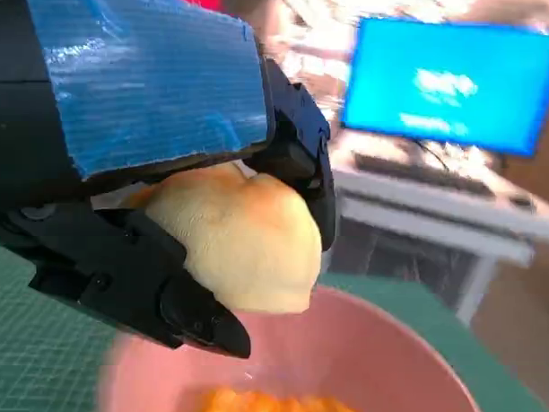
Guess how far the spot at pixel (473, 124) is from the lens. (Unit: m)
=> 1.031 m
Say the depth of the spot at pixel (184, 390). (Unit: m)
=> 0.234 m
In this picture, how far from the camera is the spot at pixel (518, 111)? (Unit: m)
=> 0.992 m
how far is it the spot at pixel (461, 302) to the spot at pixel (518, 111)
(Unit: m)
=> 0.618 m
For this image, determine the depth of the spot at pixel (418, 389). (Unit: m)
=> 0.224 m
